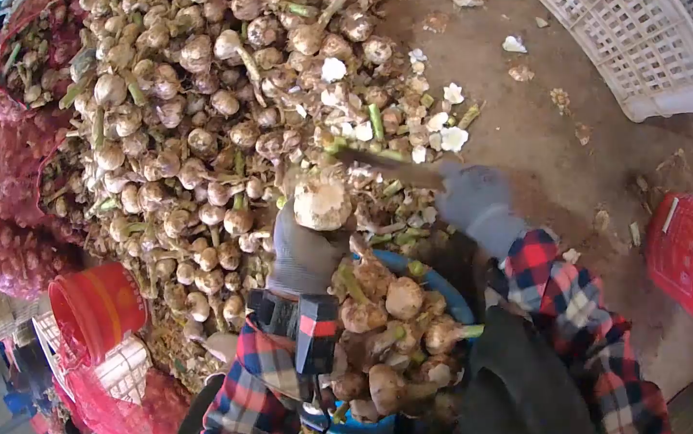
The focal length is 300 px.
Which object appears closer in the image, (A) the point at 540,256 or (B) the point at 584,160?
(A) the point at 540,256

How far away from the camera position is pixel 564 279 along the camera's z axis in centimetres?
23.0

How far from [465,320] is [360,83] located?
39.6cm

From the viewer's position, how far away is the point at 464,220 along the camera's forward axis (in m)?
0.307

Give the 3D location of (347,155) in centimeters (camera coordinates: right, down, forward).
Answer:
(0.1, -6.5, 31.3)

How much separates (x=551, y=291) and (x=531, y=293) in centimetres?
2.3

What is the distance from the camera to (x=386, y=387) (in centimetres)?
30.1

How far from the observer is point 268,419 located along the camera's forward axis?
22.5 centimetres

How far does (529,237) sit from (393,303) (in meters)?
0.170

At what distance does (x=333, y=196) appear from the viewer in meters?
0.270

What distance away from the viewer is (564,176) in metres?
0.408

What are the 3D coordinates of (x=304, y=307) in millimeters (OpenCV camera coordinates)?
(-33, 72, 228)

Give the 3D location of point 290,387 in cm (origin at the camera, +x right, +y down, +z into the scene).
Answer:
(-5.0, 14.8, 22.8)

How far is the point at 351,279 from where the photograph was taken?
344 mm

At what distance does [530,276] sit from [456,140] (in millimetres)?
272

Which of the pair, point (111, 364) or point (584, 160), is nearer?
point (584, 160)

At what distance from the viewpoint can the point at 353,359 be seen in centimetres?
36.6

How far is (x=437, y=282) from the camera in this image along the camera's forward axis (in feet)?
1.246

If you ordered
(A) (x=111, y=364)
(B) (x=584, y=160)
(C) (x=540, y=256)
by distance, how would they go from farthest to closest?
(A) (x=111, y=364), (B) (x=584, y=160), (C) (x=540, y=256)

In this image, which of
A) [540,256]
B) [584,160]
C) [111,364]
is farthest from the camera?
[111,364]

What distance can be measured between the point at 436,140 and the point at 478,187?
0.608 ft

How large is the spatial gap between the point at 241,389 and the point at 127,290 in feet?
2.106
